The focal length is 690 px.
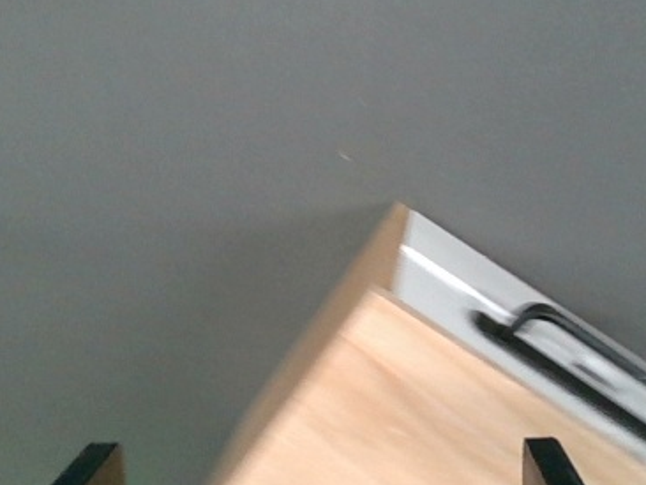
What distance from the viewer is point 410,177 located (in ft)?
1.81

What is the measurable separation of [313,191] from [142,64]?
172mm

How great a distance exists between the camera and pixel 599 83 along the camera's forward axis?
50.6 centimetres

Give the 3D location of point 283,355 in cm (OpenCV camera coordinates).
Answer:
(-3.5, 10.0, 61.8)

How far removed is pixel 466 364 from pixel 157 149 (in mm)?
338

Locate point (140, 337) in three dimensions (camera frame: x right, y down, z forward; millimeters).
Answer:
(-166, 86, 638)

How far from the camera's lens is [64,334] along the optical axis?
650 mm

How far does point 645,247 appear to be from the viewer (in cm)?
53.6

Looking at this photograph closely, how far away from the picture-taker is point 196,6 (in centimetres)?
54.0

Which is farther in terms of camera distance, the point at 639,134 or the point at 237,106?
the point at 237,106

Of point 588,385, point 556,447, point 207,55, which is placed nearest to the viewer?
point 556,447

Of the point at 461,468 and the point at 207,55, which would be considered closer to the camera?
the point at 461,468

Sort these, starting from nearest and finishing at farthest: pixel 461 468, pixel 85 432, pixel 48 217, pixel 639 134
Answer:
1. pixel 461 468
2. pixel 639 134
3. pixel 48 217
4. pixel 85 432

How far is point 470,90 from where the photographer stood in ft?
1.72

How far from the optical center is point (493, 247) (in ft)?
1.83

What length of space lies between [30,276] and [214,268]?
0.17 m

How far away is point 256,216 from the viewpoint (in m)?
0.58

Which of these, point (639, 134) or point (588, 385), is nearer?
point (588, 385)

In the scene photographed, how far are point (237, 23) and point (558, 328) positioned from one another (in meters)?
0.33

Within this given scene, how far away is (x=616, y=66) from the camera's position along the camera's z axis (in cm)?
50.0

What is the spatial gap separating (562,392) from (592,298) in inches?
7.63

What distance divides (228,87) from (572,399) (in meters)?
0.35

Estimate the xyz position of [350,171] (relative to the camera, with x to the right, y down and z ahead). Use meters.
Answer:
(0.023, -0.058, 0.559)
